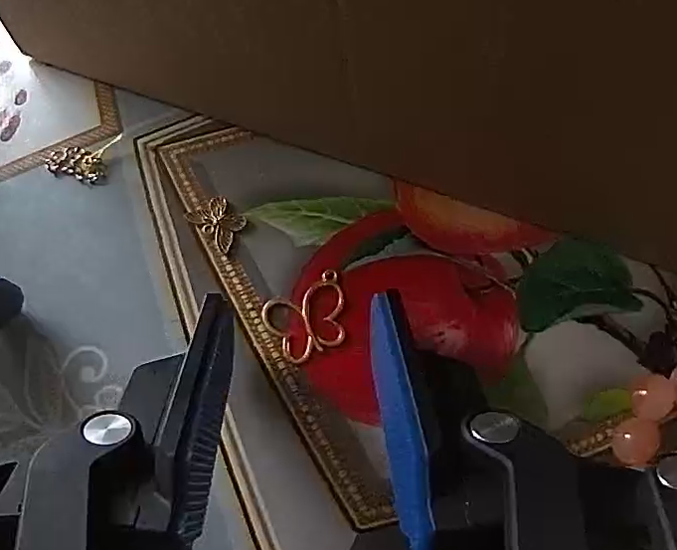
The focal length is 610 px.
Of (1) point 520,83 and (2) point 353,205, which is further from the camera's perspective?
(2) point 353,205

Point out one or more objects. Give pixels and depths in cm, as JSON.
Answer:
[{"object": "gold butterfly-outline pendant", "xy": [314, 320], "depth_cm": 13.4}, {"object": "small gold butterfly charm", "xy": [220, 221], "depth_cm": 14.5}]

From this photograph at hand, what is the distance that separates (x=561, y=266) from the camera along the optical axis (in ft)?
0.439

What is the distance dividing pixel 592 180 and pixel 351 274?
5.6 cm

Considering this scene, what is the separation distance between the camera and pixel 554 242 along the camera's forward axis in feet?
0.446

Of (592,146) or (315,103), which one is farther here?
(315,103)

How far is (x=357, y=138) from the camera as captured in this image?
135 mm

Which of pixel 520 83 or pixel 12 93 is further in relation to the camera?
pixel 12 93

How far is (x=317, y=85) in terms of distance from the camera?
122 millimetres

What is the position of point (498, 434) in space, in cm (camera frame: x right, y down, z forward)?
(2.2, 2.3, 8.3)

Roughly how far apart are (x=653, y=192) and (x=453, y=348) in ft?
0.170

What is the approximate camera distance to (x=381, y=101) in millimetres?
117

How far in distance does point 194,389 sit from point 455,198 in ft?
0.253

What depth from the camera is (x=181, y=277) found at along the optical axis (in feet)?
0.460

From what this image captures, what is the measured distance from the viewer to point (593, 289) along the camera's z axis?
13.1cm

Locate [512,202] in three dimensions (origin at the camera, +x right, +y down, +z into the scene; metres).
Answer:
(0.038, -0.015, 0.132)

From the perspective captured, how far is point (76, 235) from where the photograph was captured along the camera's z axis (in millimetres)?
147
